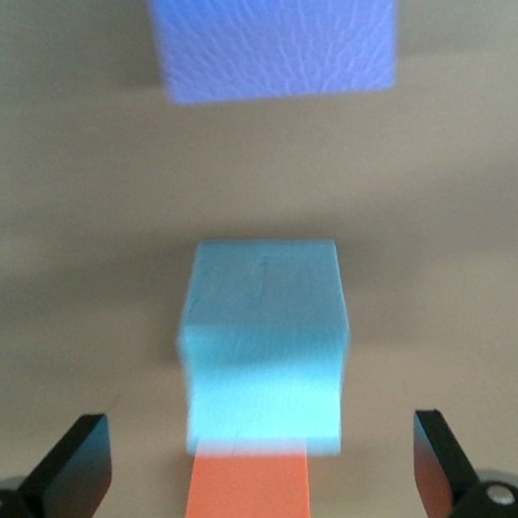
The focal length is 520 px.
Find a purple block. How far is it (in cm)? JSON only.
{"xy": [268, 3], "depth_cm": 12.6}
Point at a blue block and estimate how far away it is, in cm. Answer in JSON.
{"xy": [264, 352], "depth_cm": 17.9}
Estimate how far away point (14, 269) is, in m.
0.235
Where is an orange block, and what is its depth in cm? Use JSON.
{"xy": [250, 503], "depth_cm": 26.3}
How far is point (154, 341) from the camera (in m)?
0.258
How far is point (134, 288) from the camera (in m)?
0.242
